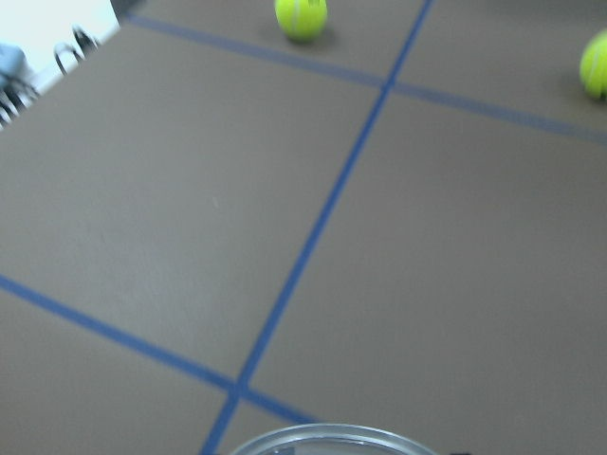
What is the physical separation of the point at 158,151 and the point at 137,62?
0.166 m

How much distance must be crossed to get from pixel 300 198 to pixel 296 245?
0.055 metres

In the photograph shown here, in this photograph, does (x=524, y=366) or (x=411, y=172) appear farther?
(x=411, y=172)

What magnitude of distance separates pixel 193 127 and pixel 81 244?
176 mm

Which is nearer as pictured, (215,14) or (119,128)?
(119,128)

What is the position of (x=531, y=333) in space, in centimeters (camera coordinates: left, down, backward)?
(-18.6, 8.5, -35.9)

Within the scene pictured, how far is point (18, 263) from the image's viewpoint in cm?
41.4

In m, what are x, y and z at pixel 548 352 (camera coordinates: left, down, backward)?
(-0.196, 0.098, -0.350)

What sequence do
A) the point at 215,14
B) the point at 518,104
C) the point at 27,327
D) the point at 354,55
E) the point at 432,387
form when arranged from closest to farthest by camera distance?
the point at 432,387
the point at 27,327
the point at 518,104
the point at 354,55
the point at 215,14

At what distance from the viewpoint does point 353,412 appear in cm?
33.3

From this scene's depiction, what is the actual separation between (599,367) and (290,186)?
0.307m

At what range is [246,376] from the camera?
0.350 meters

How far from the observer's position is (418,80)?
52.4 cm

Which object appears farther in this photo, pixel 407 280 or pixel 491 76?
pixel 491 76

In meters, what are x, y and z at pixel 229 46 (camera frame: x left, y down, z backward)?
(0.096, -0.240, -0.578)

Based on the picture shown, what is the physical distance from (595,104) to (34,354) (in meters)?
0.615

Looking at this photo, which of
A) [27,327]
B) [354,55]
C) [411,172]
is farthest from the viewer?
[354,55]

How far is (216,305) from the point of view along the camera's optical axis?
15.07 inches

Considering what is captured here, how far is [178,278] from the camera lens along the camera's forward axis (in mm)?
399

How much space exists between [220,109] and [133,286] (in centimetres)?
23.3

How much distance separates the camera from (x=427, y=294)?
1.248ft

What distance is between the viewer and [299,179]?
0.453m

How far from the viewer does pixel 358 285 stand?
38.7 centimetres
